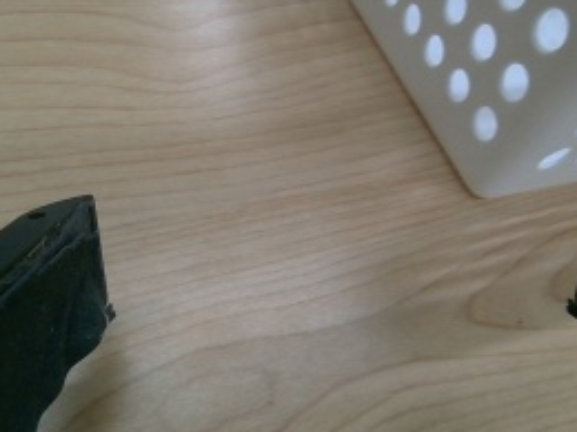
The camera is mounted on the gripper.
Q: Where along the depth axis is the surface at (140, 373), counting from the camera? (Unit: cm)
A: roughly 10.2 cm
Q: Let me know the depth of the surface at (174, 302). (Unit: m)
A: roughly 0.111 m
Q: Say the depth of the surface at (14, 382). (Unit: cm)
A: roughly 6.3 cm
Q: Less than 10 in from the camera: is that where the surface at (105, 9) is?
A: yes
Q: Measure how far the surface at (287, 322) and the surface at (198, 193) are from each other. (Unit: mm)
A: roughly 42 mm
